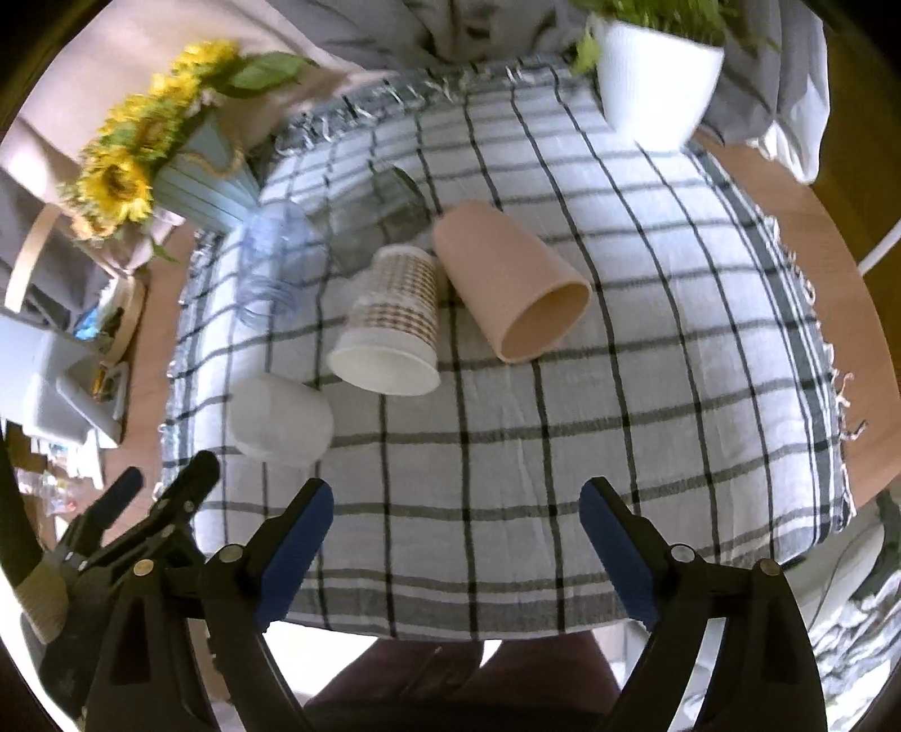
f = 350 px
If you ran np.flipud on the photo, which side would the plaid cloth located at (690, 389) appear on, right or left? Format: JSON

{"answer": "right"}

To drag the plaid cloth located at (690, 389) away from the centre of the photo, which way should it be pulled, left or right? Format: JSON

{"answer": "right"}

